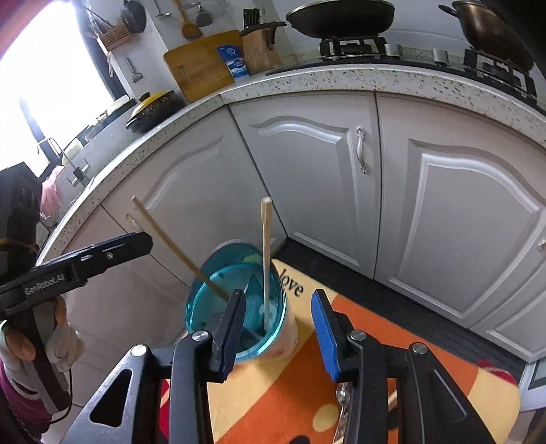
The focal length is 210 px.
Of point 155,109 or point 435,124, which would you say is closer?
point 435,124

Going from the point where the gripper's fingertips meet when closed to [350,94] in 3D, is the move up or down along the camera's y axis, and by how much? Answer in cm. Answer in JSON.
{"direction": "up", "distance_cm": 30.3}

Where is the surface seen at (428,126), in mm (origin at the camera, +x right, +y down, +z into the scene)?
(250, -188, 235)

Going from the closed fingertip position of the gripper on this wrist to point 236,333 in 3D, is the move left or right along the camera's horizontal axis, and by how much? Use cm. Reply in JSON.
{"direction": "left", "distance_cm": 1.9}

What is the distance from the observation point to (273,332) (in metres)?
0.178

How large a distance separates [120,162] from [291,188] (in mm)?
524

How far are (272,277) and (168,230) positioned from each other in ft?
1.646

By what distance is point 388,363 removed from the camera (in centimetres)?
6.4

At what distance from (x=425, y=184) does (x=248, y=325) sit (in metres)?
0.396

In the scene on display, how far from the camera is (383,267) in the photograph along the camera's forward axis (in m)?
0.636

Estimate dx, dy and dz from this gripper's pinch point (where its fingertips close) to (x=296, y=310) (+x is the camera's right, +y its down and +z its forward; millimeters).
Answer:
(31, 66, 177)

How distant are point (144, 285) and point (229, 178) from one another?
0.451 metres

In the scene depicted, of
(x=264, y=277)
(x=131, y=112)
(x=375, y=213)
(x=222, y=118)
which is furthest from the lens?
(x=131, y=112)

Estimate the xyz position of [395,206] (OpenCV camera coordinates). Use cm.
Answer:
(27.9, -8.4, 42.4)

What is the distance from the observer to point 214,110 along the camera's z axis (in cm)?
49.9

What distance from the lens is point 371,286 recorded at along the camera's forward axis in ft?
2.469

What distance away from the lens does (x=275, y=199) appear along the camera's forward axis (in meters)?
0.822

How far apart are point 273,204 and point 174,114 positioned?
55.1cm

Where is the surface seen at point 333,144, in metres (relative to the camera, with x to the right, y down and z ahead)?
(0.131, -0.218, 0.419)

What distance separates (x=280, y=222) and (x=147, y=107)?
0.774m

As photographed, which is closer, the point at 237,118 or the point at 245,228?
the point at 237,118

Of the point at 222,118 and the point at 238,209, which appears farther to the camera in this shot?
the point at 238,209

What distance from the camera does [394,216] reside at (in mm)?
449

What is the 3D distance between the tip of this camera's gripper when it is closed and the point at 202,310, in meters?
0.145

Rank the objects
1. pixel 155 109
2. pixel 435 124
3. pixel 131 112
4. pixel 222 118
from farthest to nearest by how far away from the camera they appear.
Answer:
pixel 131 112 > pixel 155 109 > pixel 222 118 > pixel 435 124

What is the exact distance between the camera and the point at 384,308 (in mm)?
678

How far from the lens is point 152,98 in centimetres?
59.5
